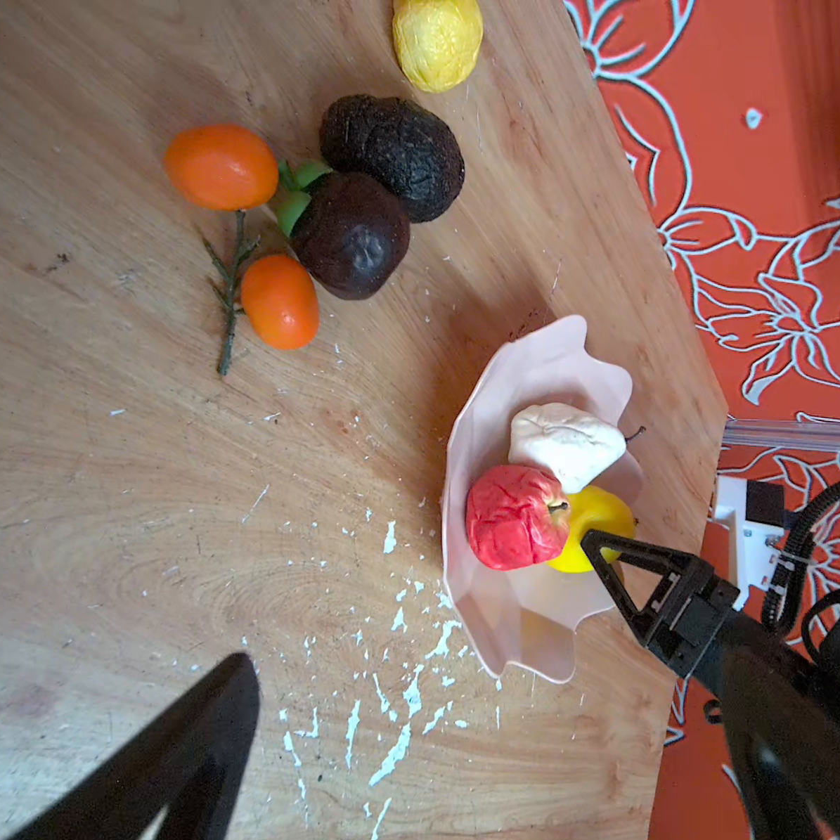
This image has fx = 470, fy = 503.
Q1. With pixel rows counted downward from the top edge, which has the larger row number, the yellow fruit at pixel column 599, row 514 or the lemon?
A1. the yellow fruit

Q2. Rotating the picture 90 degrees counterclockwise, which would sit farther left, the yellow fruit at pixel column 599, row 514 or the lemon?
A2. the lemon

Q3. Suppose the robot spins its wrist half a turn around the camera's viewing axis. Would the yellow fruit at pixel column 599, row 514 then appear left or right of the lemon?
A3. left

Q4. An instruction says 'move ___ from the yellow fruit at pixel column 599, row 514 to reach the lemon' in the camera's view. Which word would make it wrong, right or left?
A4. right

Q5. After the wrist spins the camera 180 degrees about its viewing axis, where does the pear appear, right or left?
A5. left

